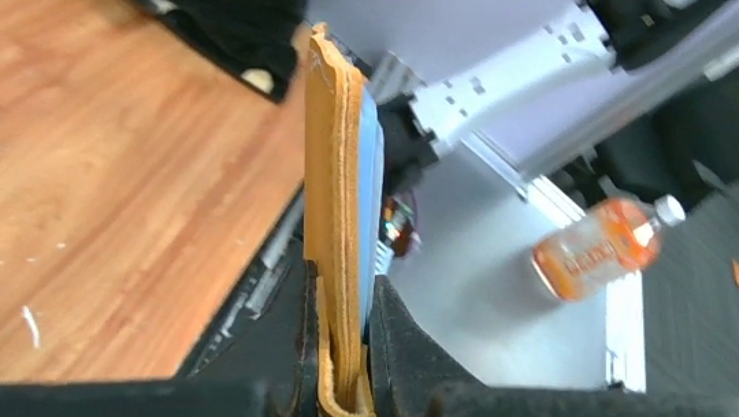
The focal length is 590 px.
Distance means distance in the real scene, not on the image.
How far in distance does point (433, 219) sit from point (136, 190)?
388 millimetres

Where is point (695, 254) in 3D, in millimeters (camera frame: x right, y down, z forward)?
(1832, 261, 3357)

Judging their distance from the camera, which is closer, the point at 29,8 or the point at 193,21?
the point at 29,8

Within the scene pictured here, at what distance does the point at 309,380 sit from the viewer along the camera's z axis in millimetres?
83

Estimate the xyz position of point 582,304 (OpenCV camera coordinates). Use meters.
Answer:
(0.319, 0.144, 0.895)

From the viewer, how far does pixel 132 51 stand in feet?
2.02

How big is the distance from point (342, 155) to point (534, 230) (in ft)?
2.79

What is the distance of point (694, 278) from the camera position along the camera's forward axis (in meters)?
3.20

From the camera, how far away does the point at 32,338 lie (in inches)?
16.94

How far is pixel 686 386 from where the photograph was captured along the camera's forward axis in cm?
259.9

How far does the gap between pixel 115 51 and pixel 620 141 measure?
84.03 inches

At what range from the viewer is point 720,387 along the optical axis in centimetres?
278.3

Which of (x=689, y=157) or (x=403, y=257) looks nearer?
(x=403, y=257)

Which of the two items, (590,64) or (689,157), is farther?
(689,157)

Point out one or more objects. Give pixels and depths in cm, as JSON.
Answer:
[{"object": "card holder", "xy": [341, 213], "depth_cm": 10.6}]

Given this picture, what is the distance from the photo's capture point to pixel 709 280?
10.844 ft

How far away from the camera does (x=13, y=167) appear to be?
48.2 centimetres

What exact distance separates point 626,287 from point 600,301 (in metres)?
0.10
